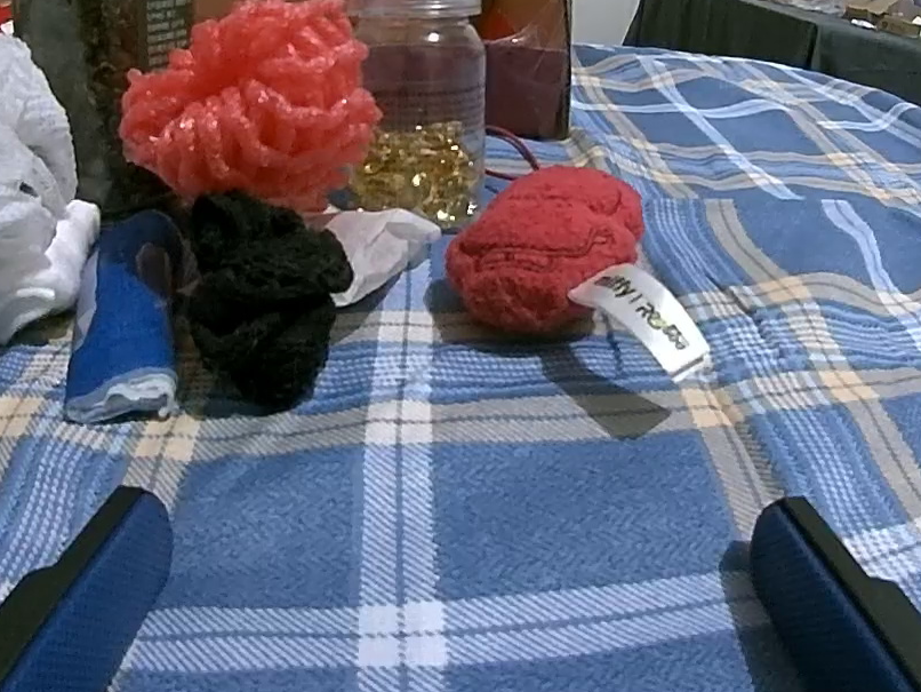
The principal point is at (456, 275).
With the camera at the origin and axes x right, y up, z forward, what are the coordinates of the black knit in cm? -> [-3.8, 0.1, 12.8]
